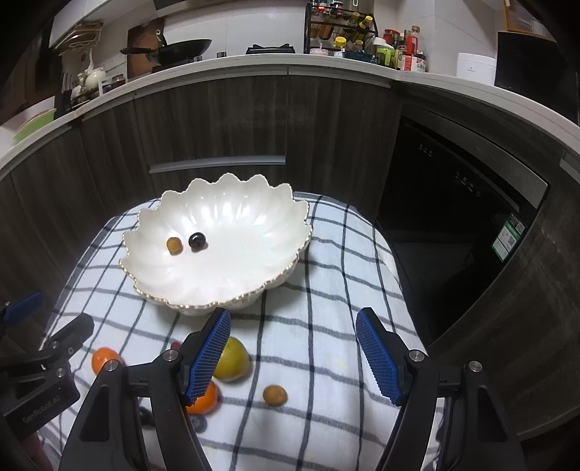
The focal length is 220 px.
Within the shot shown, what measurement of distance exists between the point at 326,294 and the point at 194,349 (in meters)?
0.22

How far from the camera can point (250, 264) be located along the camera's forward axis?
0.32m

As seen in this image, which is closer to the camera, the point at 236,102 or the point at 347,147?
the point at 236,102

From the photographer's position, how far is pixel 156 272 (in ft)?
0.93

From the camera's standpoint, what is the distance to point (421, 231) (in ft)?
1.92

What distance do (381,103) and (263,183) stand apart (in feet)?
1.92

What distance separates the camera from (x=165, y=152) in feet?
2.35

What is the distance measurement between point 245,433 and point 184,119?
2.868 ft

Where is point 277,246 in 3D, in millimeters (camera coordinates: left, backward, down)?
(23, -332, -5)

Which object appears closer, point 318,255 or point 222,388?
point 222,388

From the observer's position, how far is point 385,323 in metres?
0.25

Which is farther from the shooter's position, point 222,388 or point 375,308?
point 375,308

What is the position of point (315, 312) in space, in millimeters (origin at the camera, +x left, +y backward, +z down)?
(-28, -265, 76)

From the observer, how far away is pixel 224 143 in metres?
0.72

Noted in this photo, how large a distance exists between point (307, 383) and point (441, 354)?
1.496 feet

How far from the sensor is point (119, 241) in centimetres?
34.4

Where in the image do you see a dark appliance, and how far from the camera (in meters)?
(452, 202), 0.424 meters

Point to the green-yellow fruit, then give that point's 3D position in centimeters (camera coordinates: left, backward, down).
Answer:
(233, 360), at (5.5, -18.5, 10.3)

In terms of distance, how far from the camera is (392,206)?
77.5cm
